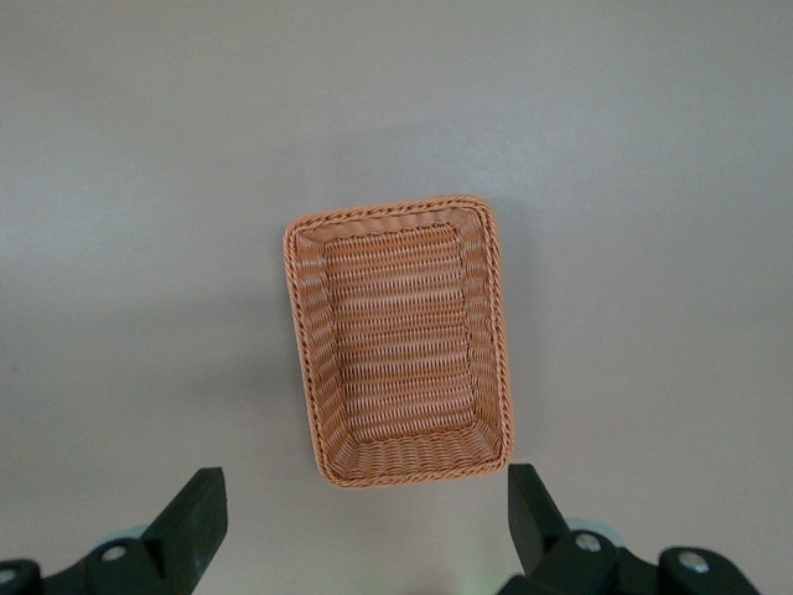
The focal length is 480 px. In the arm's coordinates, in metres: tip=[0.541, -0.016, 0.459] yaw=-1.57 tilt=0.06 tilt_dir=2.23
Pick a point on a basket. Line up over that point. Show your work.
Basket: at (394, 284)
Where the gripper would land: (404, 292)
Gap right in the image ≈ -0.012 m
Gap up in the image ≈ 0.010 m
Image right, in the arm's axes = (cos(yaw), sin(yaw)) = (cos(-1.57), sin(-1.57)) = (0.001, -1.000)
Image up, in the arm's axes = (-sin(yaw), cos(yaw)) = (1.000, 0.001)
Move = gap right * image right + gap up * image up = -0.012 * (0.001, -1.000) + 0.010 * (1.000, 0.001) = (0.010, 0.012) m
Target = tip + move = (0.541, -0.016) + (0.010, 0.012) = (0.551, -0.004) m
Distance to move = sqrt(0.010^2 + 0.012^2) = 0.016 m
Lined up to begin with (within 0.02 m)? 0.016 < 0.02, so yes
